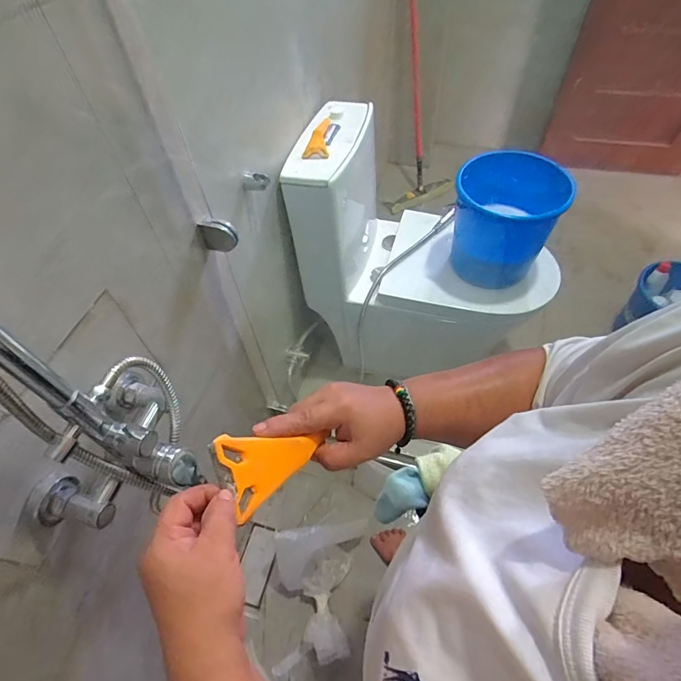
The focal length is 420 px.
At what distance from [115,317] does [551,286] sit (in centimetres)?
95.1

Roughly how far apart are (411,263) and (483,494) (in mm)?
922

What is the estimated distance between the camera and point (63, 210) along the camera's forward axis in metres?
0.445

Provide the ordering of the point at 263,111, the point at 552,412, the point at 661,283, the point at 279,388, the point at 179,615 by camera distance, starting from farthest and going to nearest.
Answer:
the point at 661,283 → the point at 279,388 → the point at 263,111 → the point at 552,412 → the point at 179,615

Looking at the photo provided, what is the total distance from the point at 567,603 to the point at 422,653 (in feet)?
0.309

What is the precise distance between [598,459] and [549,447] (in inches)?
3.01

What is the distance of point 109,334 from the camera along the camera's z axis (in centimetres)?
54.3

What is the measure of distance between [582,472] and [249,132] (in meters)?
0.946

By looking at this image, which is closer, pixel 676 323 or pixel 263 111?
pixel 676 323

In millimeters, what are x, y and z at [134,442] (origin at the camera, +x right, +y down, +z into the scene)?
(-224, 112, 455)

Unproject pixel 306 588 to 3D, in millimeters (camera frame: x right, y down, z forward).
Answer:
(-84, 617, 1040)

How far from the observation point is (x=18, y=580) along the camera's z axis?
0.475 meters

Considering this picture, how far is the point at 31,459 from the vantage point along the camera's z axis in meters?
0.449

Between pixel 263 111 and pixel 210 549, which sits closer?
pixel 210 549

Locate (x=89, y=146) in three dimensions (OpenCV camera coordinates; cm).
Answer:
(-27.2, -21.1, 45.2)

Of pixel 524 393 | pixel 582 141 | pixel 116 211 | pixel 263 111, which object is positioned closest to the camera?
pixel 524 393

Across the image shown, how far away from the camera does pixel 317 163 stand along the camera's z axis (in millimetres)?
904

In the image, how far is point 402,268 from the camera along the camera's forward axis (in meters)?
1.121

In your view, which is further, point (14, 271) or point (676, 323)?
point (14, 271)

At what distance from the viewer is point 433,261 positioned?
1.132 metres

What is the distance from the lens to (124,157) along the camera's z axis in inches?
19.44

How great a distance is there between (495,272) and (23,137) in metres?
0.949

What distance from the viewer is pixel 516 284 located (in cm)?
105.5
